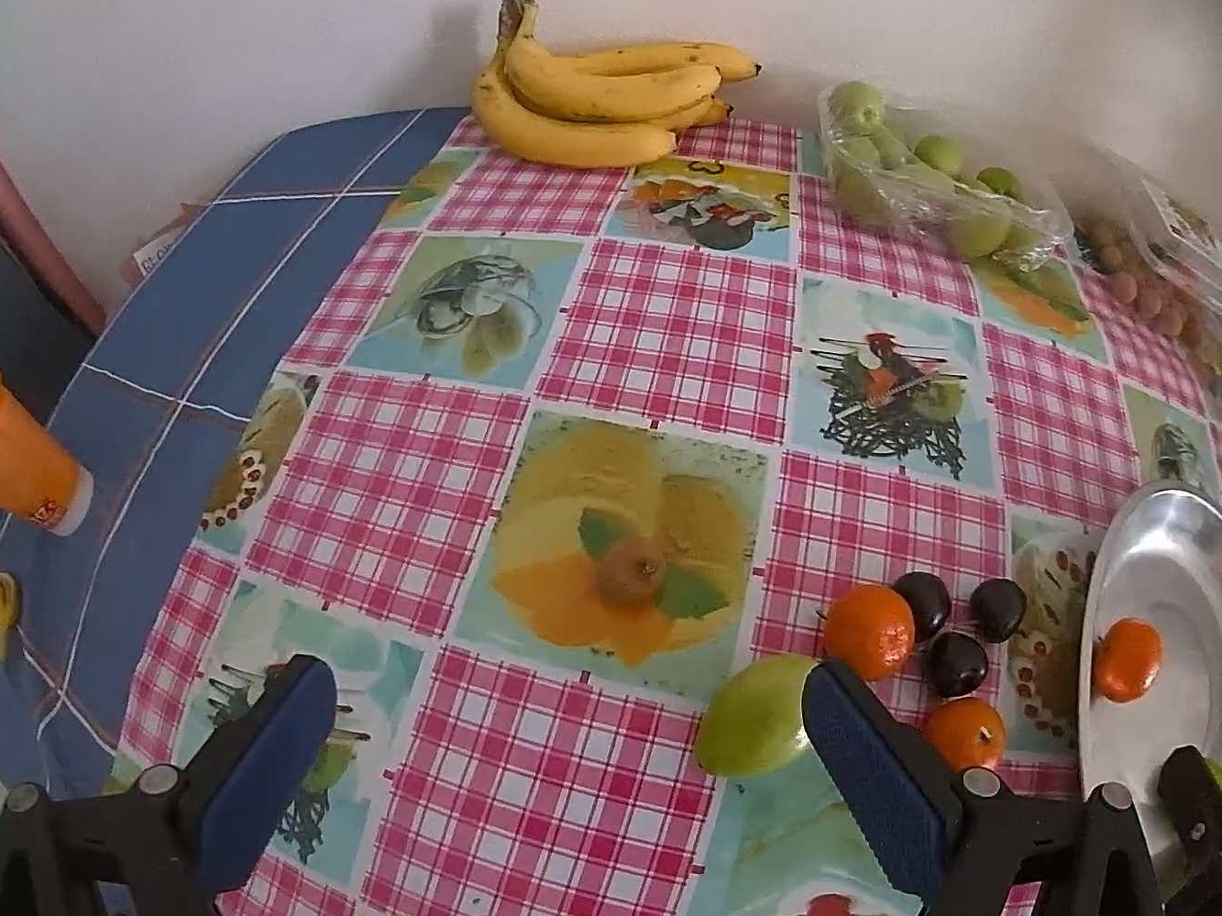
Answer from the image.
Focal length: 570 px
In pixel coordinates where y counts downward from the top row, which of the green apple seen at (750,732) or the small brown fruit seen at (633,567) has the larger y value? Answer in JSON. Answer: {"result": "the green apple"}
If this photo were turned upside down, which would then appear lower in it: the green apple or the small brown fruit seen at (633,567)? Answer in JSON. Answer: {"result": "the small brown fruit"}
